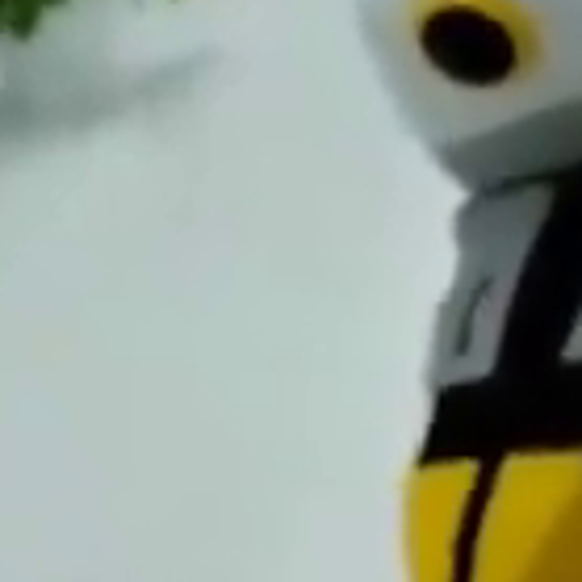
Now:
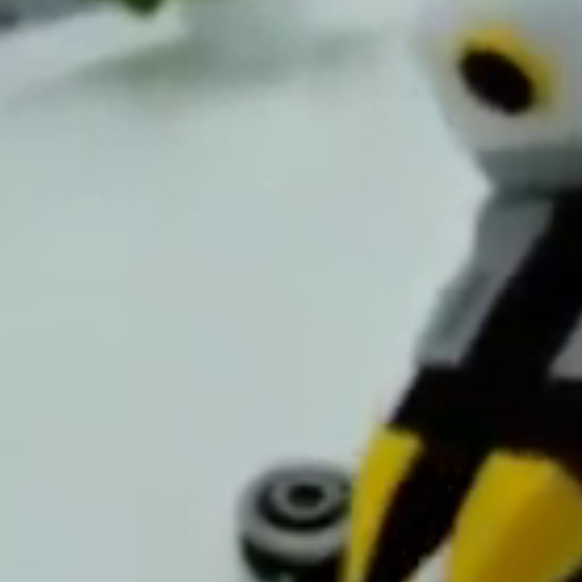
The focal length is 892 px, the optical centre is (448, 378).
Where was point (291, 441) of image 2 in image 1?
[103, 575]
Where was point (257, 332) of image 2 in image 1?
[64, 434]
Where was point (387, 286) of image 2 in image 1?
[208, 356]
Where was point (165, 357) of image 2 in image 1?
out of view
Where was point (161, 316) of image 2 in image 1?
out of view
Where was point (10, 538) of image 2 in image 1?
out of view
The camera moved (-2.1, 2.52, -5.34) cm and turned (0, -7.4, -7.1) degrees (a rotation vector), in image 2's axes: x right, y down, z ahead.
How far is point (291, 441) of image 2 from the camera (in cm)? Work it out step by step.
Match in image 1: (103, 575)
Lens distortion: too large to triangulate
Depth by eye ≈ 31.4 cm
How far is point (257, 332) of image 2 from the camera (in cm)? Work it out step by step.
Match in image 1: (64, 434)
Lens distortion: too large to triangulate
Depth by eye ≈ 38.0 cm
